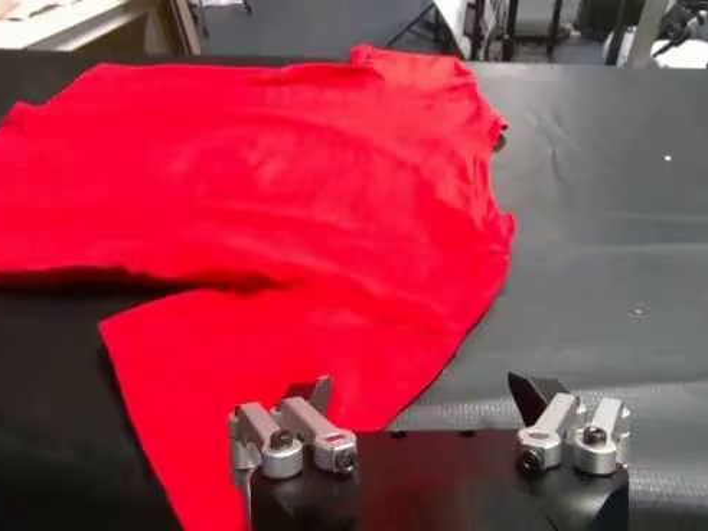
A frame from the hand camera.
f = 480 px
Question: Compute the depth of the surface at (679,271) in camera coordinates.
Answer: around 30.4 cm

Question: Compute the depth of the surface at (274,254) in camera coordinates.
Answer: around 31.2 cm

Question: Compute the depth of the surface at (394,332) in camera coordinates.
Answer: around 27.6 cm

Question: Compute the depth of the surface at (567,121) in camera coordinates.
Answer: around 48.2 cm

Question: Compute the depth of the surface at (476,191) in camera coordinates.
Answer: around 36.8 cm

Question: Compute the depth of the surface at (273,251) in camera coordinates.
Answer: around 31.5 cm

